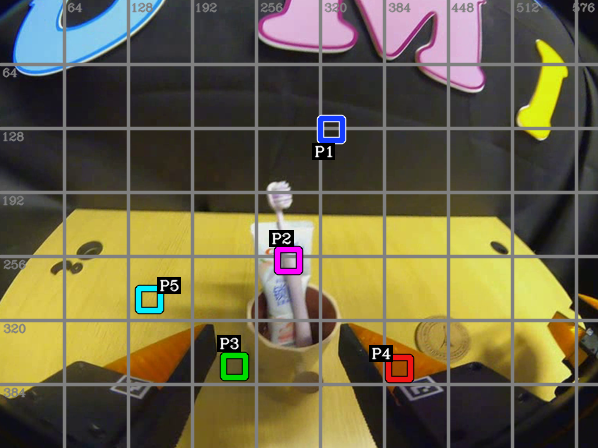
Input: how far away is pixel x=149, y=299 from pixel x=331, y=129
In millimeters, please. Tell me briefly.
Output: Looks like 356 millimetres.
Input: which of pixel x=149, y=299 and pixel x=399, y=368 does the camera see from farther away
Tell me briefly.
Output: That would be pixel x=149, y=299.
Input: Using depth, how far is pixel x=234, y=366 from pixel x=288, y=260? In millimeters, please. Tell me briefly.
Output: Just about 156 millimetres.
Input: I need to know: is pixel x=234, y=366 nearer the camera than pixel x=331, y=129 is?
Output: Yes
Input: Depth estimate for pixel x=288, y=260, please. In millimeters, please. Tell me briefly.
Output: Estimated at 182 millimetres.
